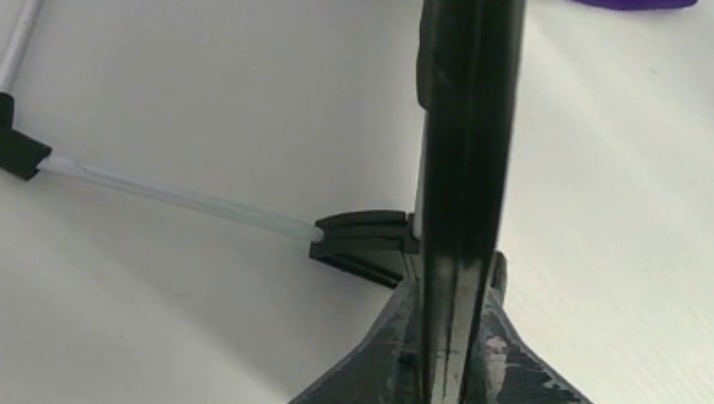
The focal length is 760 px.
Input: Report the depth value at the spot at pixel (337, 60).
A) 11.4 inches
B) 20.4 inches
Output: A
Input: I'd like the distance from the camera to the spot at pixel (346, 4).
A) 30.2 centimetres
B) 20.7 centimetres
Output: A
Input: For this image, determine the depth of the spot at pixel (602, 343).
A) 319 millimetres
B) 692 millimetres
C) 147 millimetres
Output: A
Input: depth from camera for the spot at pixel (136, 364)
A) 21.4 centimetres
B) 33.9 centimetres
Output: A
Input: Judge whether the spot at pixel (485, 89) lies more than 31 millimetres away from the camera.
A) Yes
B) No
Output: A
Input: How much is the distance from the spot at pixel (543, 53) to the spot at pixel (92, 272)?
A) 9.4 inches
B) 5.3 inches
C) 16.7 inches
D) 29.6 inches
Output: A
